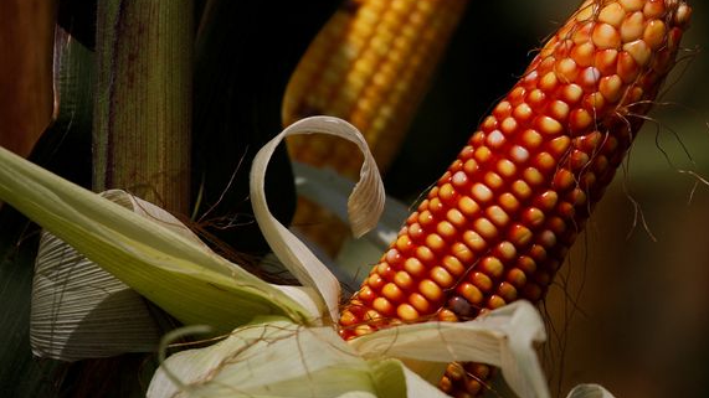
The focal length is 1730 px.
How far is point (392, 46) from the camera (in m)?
0.738
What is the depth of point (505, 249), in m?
0.510
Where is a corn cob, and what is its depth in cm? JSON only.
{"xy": [538, 161], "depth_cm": 50.5}
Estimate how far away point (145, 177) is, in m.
0.508
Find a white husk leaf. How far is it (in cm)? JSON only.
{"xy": [358, 207], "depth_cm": 52.3}
